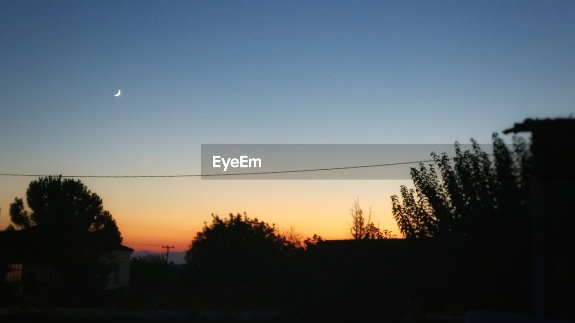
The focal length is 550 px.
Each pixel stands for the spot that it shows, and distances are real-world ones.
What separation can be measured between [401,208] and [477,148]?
126 inches

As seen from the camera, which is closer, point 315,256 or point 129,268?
point 315,256

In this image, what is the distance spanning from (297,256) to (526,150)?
12225 mm

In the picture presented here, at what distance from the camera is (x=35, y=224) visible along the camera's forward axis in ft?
121

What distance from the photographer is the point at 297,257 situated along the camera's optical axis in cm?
2416

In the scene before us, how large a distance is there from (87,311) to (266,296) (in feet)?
28.1

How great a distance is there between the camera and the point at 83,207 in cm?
3575

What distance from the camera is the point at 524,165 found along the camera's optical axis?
14289 millimetres

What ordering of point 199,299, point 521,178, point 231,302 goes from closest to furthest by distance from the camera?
1. point 521,178
2. point 231,302
3. point 199,299

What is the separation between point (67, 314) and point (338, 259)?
12.5 meters

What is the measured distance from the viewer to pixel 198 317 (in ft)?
72.9

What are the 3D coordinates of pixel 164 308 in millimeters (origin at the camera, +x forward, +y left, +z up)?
(31078, 6935, -8300)

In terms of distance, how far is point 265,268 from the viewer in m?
29.9

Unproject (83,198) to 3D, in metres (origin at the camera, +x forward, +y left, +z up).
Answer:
(36.22, 13.35, -2.40)

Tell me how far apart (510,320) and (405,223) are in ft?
26.4

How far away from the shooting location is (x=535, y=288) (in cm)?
985

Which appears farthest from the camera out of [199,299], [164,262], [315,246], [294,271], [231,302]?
[164,262]

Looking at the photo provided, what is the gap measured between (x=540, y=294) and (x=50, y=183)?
33745 millimetres

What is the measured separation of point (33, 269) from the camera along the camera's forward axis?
106 ft

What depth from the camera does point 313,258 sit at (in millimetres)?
22672

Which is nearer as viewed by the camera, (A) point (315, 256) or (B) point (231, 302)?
(A) point (315, 256)

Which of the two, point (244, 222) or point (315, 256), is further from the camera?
point (244, 222)

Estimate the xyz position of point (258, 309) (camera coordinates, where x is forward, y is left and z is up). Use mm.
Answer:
(28812, 1534, -7718)
